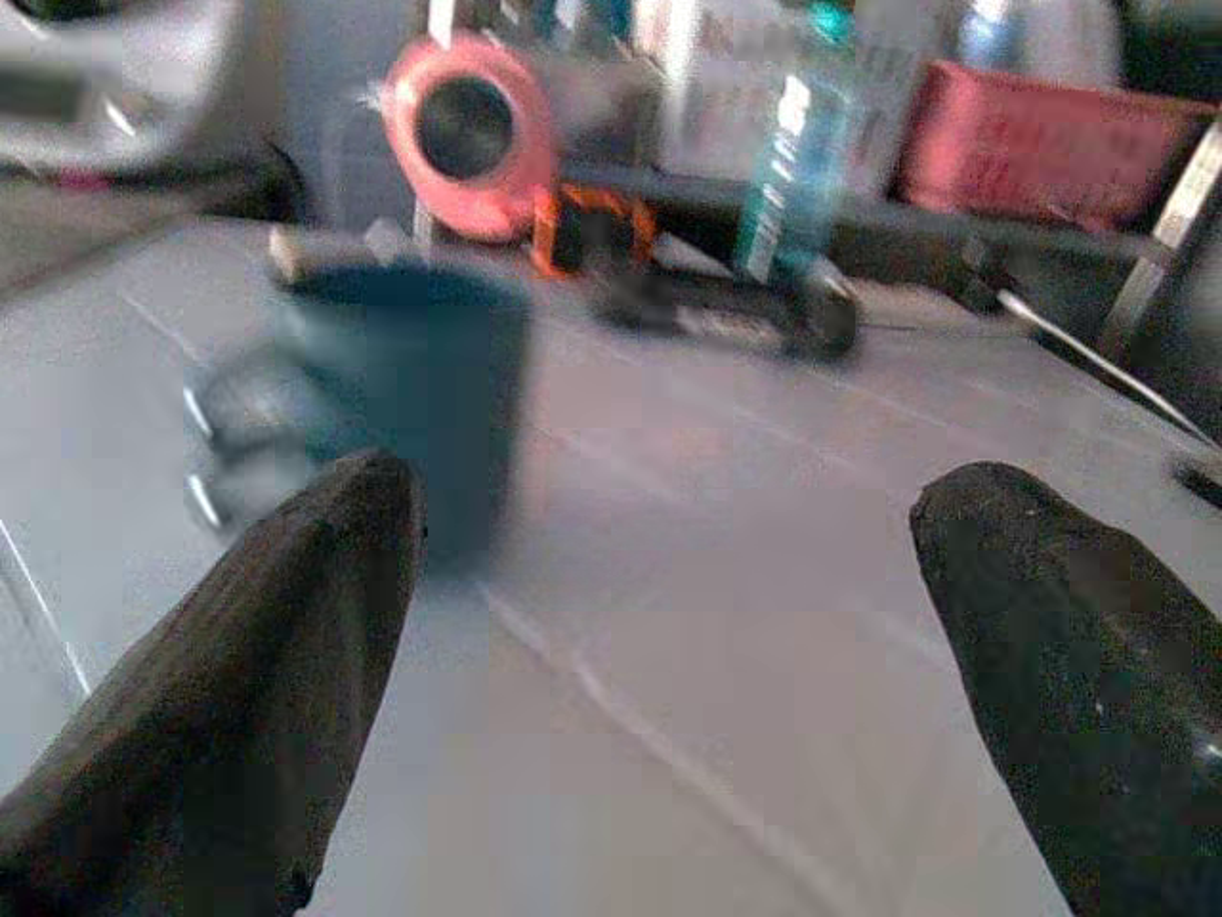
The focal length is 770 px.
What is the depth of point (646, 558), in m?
0.28
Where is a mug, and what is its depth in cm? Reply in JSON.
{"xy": [367, 390], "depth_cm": 22.0}
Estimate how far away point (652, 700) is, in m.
0.22
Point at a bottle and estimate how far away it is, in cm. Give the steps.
Position in the image: (799, 172)
Endpoints: (773, 132), (847, 153)
Size in the image = sqrt((847 - 773)**2 + (153 - 132)**2) = 77 px
Physical size ~ 6.6 cm
Depth = focal length * physical size / size in the image = 770 * 6.6 / 77 = 66.0 cm
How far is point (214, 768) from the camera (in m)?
0.06
